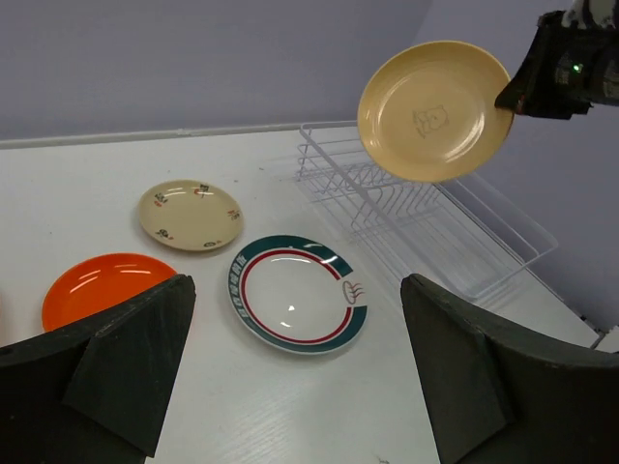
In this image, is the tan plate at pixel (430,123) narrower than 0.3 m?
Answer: Yes
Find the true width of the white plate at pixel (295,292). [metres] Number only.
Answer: 0.193
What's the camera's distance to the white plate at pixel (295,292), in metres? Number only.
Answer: 0.537
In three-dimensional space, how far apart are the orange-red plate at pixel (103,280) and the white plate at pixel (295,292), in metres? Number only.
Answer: 0.243
